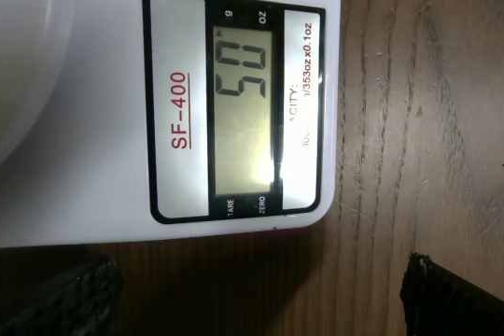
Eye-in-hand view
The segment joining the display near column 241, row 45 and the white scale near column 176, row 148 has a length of 37 mm.
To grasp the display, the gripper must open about 18 mm.
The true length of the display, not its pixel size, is 51 mm.
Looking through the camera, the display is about 93 mm away.
